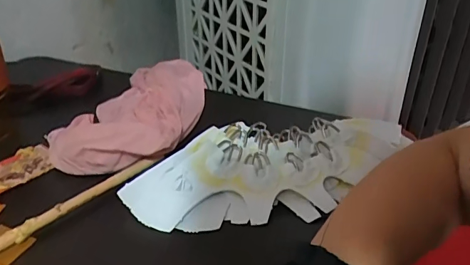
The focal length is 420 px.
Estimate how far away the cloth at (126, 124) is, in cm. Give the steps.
Edges: (62, 172), (201, 72)
True span: about 19.4 cm
Span in the image = sqrt((201 - 62)^2 + (172 - 72)^2) = 171 px
Distance = focal length * true span / span in the image = 420 * 19.4 / 171 = 47.6 cm
